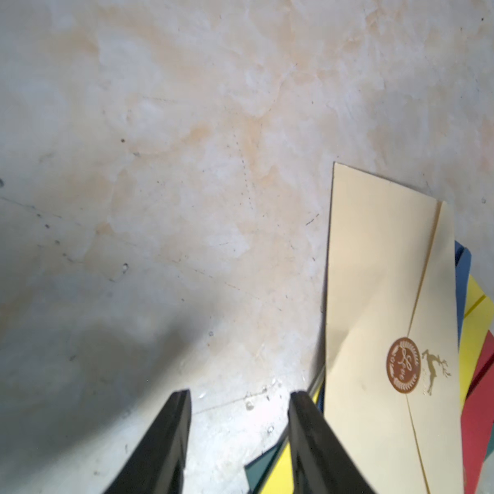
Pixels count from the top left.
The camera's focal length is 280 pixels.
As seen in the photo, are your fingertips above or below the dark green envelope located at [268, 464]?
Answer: above
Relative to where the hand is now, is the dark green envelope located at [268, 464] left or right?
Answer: right
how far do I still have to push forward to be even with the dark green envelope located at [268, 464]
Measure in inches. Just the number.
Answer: 0.5
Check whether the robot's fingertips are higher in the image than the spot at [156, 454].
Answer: yes
